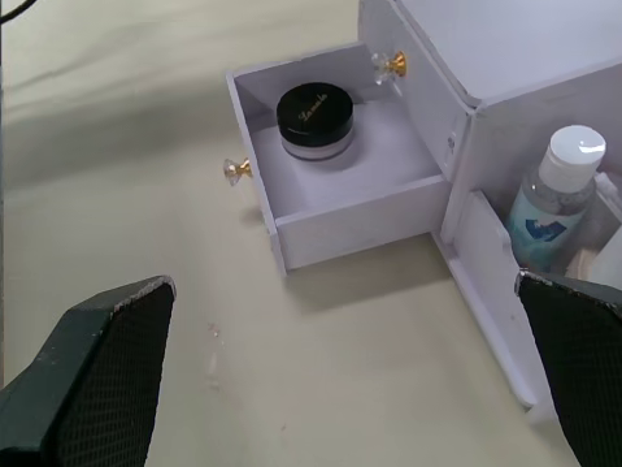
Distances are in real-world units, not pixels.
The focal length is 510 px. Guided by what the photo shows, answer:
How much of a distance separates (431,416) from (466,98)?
6.46 inches

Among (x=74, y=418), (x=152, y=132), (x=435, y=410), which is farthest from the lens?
(x=152, y=132)

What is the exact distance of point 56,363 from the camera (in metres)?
0.065

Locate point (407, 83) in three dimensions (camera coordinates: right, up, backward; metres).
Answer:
(0.056, 0.086, -0.297)

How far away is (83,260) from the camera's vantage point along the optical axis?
340 mm

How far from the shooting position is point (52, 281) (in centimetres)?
33.2

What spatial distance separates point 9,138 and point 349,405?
0.349 meters

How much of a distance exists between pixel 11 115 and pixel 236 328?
29.4 cm

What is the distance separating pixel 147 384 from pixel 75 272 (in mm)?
282

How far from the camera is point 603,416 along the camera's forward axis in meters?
0.076

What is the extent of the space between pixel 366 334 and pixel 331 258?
5.7 cm

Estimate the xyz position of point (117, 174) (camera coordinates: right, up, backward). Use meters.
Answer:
(-0.146, 0.044, -0.383)

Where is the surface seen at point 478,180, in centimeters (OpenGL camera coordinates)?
(8.8, 2.8, -27.0)

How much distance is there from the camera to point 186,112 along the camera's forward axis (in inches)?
16.44

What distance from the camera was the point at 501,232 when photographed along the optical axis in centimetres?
25.5

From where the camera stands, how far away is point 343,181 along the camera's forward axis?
1.136 ft

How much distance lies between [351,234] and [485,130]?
0.318 ft

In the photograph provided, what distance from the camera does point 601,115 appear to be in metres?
0.259

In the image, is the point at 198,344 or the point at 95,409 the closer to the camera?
the point at 95,409

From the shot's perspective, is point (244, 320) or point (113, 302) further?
point (244, 320)

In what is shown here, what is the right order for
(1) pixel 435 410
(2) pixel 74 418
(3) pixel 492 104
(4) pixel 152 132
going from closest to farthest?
1. (2) pixel 74 418
2. (3) pixel 492 104
3. (1) pixel 435 410
4. (4) pixel 152 132

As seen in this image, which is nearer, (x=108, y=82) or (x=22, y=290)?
(x=22, y=290)

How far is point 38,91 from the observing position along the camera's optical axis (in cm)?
44.7
